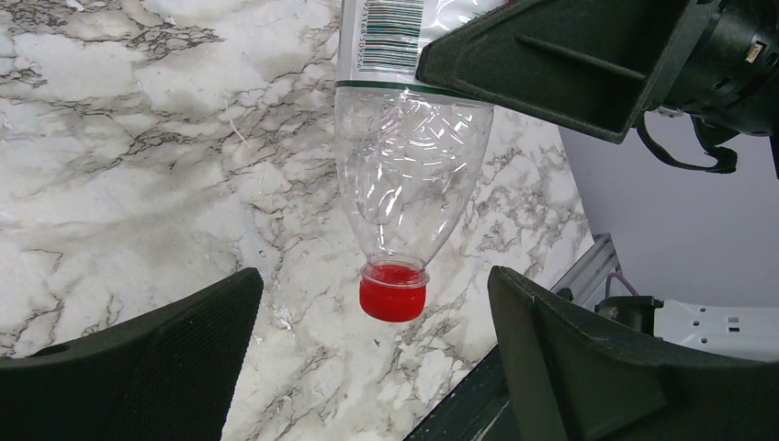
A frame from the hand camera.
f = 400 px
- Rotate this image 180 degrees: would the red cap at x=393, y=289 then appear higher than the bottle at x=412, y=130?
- yes
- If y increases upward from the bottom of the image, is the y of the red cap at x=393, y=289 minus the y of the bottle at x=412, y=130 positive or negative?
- negative
